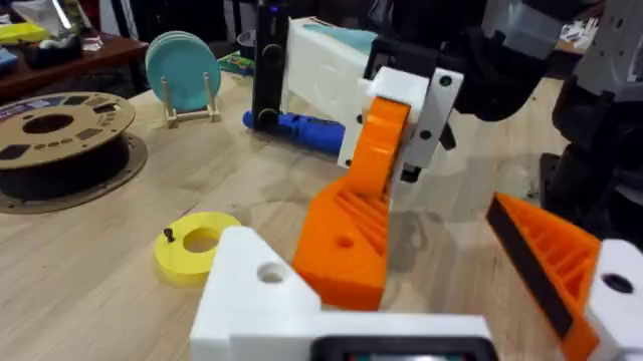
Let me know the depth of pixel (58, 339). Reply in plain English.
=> Somewhere near 29.9 cm.
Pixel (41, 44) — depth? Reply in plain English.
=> It's about 107.5 cm away.
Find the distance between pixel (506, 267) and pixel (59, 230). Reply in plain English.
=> About 47.8 cm.
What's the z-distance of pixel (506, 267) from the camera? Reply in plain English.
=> Around 37.3 cm.
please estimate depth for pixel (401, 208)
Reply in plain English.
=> 44.5 cm or so.
